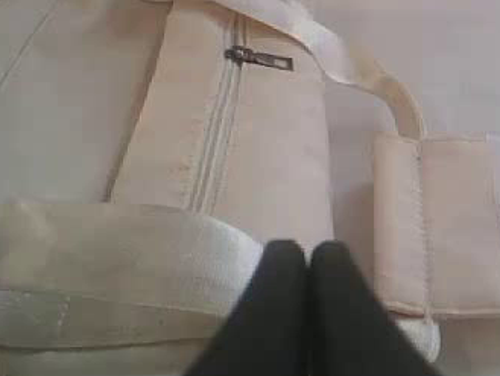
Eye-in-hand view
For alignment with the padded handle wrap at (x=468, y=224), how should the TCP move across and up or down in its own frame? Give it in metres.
The gripper should go 0.079 m to the right and 0.101 m down.

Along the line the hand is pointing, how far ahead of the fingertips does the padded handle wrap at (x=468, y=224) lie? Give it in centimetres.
20.3 cm.

